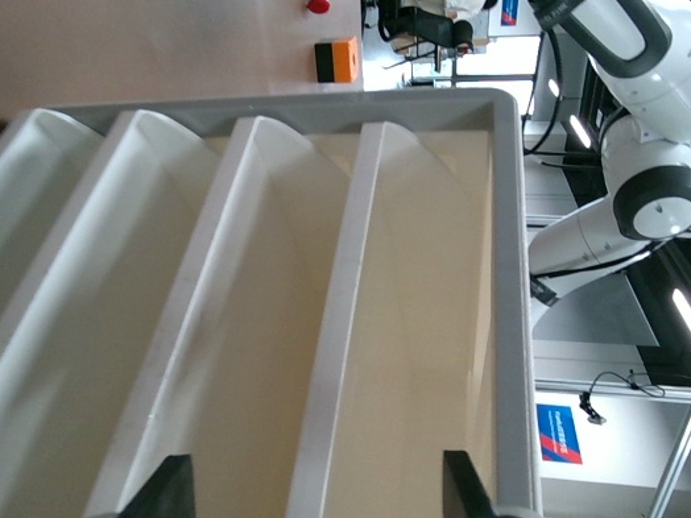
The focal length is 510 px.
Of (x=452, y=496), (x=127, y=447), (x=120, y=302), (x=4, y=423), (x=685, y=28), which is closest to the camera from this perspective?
(x=452, y=496)

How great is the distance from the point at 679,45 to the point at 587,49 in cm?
8.3

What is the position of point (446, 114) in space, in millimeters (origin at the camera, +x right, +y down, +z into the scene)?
(50, -72, 257)

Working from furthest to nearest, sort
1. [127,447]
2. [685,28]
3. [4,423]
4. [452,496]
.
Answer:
[685,28] → [4,423] → [127,447] → [452,496]

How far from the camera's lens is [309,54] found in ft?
2.91

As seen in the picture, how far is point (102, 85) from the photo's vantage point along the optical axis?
0.38 m

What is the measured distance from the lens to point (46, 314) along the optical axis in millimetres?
224

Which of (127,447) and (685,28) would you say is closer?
(127,447)

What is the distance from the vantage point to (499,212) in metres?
0.21

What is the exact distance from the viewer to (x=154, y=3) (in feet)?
1.44

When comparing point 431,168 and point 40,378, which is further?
point 431,168

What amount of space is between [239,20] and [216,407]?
0.52m

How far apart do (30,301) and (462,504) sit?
19.3 centimetres

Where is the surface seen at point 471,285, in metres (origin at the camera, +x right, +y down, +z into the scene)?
(0.060, 0.013, 0.243)

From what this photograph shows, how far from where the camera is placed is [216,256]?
0.751 ft

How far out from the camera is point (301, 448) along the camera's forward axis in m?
0.17

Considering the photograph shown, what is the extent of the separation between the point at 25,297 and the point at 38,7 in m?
0.21

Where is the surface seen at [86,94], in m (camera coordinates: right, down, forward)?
(-0.182, -0.115, 0.362)

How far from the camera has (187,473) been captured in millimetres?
148

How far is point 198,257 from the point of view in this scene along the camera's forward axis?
0.730 feet

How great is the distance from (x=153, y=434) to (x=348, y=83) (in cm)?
90.1

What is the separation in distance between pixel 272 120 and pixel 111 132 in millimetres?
86

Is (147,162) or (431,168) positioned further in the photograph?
(147,162)
